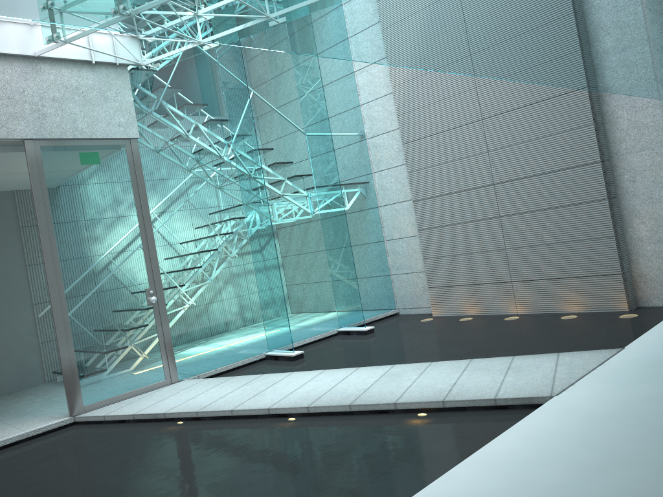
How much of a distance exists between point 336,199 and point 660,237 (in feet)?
9.49

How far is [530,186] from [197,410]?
134 inches

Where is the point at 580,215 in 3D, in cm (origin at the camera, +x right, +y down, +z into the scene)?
(210, -11, 485)

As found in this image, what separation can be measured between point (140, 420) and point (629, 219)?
410cm

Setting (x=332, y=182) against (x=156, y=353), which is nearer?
(x=156, y=353)

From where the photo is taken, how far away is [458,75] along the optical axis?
5.53 meters

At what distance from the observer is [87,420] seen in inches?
161

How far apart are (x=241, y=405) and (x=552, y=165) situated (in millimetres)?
3279

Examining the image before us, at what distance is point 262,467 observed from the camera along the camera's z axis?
2.70 meters

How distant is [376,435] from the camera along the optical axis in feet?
9.35

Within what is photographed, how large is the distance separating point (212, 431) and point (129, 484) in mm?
671

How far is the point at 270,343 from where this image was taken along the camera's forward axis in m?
5.34

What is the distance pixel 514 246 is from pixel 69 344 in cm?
385

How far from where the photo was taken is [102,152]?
4.57m

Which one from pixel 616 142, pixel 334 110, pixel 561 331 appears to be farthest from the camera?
pixel 334 110

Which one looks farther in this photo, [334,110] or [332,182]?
[334,110]

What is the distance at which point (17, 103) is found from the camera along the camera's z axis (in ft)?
13.6

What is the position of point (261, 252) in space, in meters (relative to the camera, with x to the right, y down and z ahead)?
(-0.64, 0.22, 5.28)

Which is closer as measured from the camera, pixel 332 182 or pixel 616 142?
pixel 616 142

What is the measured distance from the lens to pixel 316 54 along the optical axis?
1.98m

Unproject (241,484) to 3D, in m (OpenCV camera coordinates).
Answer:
(-0.40, 1.13, 2.54)

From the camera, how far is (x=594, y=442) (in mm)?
2202

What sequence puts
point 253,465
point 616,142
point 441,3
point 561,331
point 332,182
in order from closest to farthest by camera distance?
point 441,3 → point 253,465 → point 561,331 → point 616,142 → point 332,182
